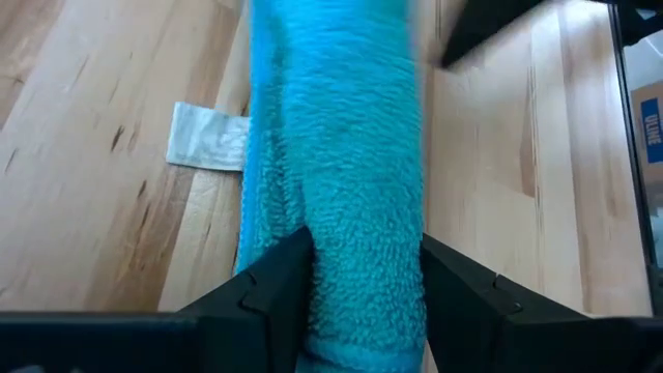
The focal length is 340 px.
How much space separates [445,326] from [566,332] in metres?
0.037

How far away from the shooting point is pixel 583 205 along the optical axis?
169 millimetres

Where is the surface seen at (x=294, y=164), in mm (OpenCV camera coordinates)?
(-12, -8, 101)

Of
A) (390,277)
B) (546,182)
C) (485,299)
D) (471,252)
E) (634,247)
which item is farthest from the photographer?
(634,247)

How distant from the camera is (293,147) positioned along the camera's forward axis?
102 millimetres

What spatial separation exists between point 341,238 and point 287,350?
31mm

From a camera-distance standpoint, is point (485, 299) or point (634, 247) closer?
point (485, 299)

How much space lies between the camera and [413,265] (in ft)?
0.303

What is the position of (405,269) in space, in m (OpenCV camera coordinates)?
(0.020, 0.022, 0.092)

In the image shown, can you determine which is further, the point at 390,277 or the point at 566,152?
the point at 566,152

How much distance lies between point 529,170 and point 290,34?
0.381 feet

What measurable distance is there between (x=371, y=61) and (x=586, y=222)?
5.67 inches

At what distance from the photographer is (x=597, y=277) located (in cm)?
16.6

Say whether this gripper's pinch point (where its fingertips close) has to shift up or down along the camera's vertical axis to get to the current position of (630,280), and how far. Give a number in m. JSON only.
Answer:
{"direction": "down", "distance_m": 0.031}

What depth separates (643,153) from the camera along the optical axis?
219 mm

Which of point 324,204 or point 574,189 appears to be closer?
point 324,204

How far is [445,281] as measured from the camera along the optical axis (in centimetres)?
7.8

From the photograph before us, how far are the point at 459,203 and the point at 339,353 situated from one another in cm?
6.7

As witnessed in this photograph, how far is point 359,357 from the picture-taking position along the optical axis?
85 mm

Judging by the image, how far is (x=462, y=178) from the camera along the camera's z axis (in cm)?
12.4

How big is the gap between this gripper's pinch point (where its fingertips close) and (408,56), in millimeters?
65

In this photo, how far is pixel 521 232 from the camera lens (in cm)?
13.8

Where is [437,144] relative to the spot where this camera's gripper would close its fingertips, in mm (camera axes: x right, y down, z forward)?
(27, -35, 10)

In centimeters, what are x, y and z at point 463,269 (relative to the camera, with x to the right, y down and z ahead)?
(3.0, 1.8, 7.7)

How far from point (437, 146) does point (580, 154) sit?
0.108 m

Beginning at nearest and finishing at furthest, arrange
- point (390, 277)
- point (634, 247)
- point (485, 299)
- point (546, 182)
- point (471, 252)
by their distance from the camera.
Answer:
point (485, 299)
point (390, 277)
point (471, 252)
point (546, 182)
point (634, 247)

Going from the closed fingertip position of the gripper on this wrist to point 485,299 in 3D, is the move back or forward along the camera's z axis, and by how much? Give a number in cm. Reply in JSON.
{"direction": "back", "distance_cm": 4.6}
